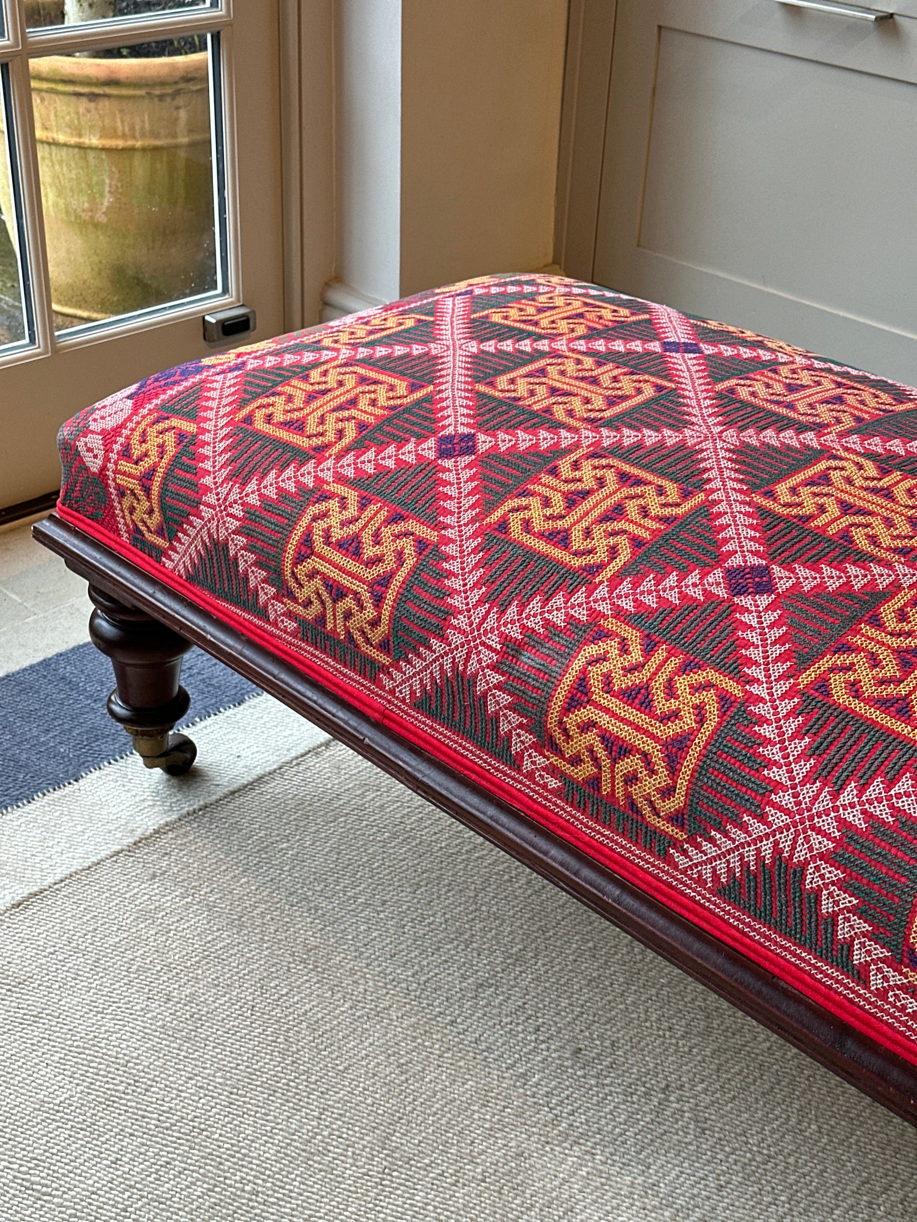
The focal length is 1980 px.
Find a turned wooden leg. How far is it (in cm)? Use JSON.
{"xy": [143, 681], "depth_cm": 179.7}
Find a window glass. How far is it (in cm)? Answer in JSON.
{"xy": [130, 176], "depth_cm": 239.6}
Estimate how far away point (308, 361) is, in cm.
169.2
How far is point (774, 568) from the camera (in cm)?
144.2
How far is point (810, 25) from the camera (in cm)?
236.1
